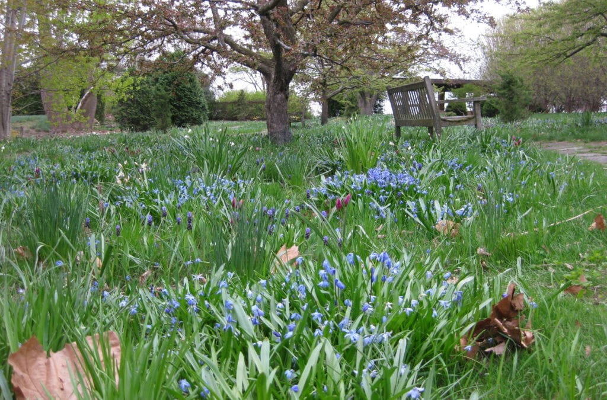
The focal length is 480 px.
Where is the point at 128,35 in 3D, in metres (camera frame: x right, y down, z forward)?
(-2.87, -2.70, 7.84)

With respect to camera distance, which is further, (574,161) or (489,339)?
(574,161)

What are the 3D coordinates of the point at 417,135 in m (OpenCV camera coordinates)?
(1.77, -1.01, 7.46)

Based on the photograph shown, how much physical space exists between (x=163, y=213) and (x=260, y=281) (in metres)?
1.57

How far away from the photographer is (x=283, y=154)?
6.09 meters

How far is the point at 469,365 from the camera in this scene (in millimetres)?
1534

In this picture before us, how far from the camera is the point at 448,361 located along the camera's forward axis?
5.07 feet

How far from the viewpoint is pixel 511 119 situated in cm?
1473

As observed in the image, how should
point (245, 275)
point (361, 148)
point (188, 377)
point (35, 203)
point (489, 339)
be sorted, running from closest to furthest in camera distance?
point (188, 377) < point (489, 339) < point (245, 275) < point (35, 203) < point (361, 148)

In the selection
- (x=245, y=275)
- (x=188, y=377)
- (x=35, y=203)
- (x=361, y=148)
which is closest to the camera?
(x=188, y=377)

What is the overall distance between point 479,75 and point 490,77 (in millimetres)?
1758

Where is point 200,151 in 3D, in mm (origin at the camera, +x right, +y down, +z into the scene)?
(-1023, -483, 4758)

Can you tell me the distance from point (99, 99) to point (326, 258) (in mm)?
32324

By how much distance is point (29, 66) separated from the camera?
520 inches

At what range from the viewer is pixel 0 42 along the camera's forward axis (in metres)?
13.7

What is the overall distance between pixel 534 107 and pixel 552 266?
2926 centimetres

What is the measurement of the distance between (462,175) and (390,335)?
2865 mm

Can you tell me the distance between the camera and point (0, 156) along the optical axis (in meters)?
7.07

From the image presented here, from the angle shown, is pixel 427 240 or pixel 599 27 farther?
pixel 599 27

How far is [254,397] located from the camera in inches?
48.7

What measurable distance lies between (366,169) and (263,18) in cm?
436

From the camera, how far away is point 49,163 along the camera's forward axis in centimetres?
529

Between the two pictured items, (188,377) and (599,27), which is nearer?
(188,377)
